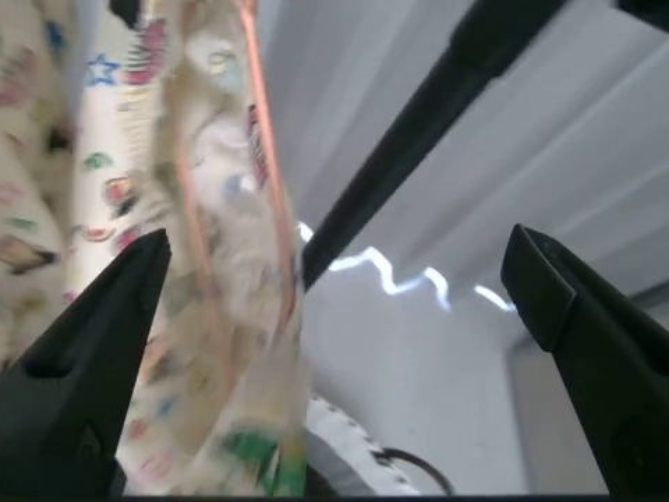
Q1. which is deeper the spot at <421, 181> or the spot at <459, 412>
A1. spot at <459, 412>

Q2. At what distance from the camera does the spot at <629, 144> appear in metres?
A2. 0.93

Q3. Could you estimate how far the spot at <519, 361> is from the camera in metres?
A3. 1.51

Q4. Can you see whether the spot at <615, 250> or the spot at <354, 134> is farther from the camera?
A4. spot at <615, 250>

